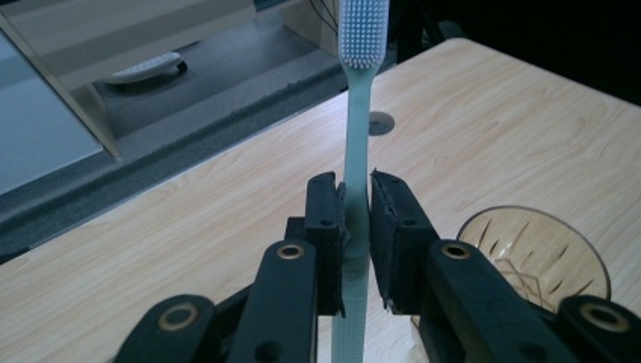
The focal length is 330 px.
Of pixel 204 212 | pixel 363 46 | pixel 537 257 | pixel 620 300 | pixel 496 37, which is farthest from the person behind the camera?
pixel 496 37

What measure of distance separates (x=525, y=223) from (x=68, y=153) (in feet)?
5.15

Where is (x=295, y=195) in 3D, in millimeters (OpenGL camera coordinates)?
(-28, -16, -364)

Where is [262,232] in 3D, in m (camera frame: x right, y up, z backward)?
(-0.060, -0.052, -0.339)

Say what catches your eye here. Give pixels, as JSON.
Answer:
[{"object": "pale green toothbrush", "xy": [356, 136]}]

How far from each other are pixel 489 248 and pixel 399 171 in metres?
0.15

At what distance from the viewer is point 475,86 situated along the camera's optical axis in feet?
1.47

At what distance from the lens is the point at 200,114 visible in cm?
152.4

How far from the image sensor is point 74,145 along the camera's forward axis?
4.211 feet

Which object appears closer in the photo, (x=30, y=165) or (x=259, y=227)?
(x=259, y=227)

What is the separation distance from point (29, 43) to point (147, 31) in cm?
35.1

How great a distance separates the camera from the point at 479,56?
494 mm

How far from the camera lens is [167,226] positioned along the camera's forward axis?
0.36 metres

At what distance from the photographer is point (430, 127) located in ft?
1.33

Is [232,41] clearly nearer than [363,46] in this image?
No

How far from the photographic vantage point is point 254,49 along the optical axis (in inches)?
73.89

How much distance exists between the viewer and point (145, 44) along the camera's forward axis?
122.6cm

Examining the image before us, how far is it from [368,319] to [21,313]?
328mm
